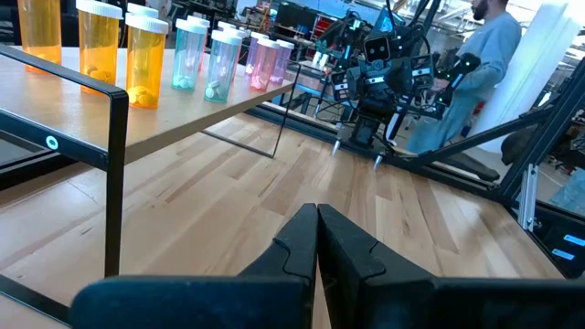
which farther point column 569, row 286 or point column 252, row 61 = Point column 252, row 61
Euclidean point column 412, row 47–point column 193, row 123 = 52.2 cm
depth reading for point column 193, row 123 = 22.1 cm
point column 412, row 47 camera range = 58.7 cm
